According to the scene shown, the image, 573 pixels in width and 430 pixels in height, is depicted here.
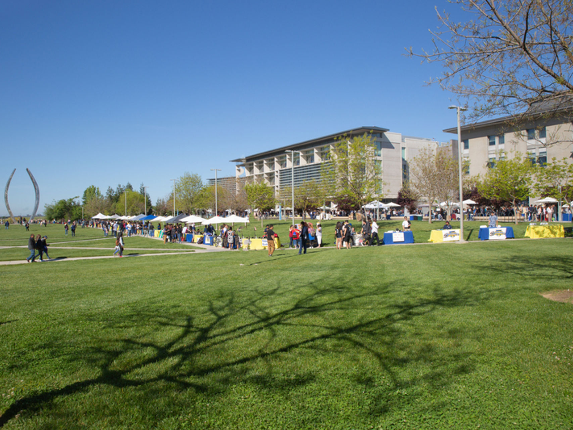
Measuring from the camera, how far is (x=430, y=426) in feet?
12.6

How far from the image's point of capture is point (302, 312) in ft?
25.6

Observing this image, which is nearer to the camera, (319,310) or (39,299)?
(319,310)

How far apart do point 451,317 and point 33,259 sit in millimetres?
23099

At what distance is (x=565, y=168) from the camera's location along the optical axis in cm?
3229

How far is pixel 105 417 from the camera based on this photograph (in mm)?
4010

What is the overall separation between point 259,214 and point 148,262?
2074 inches

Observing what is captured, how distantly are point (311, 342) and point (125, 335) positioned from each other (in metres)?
3.29

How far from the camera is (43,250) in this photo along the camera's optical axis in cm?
2211

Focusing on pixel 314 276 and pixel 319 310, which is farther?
pixel 314 276

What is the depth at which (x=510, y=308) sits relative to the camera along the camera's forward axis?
764cm

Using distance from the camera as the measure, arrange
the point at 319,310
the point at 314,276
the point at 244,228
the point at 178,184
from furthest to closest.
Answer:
the point at 178,184
the point at 244,228
the point at 314,276
the point at 319,310

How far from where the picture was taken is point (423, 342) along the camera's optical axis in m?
5.97

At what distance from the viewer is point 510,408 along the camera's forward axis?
13.5ft

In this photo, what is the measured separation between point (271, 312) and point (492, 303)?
15.8 ft

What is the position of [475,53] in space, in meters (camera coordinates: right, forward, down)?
(4.24, 8.36, -3.62)

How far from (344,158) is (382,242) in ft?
42.4

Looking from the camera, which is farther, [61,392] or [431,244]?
[431,244]

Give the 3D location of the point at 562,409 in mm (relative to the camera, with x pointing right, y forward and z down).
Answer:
(2983, 4049, 2105)

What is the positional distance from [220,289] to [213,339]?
13.5ft

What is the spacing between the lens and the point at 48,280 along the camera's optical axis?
43.6 feet

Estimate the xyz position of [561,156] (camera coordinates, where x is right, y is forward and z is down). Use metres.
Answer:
(38.62, 52.49, -8.20)

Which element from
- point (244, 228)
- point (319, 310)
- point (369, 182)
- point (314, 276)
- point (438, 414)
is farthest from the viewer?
point (244, 228)
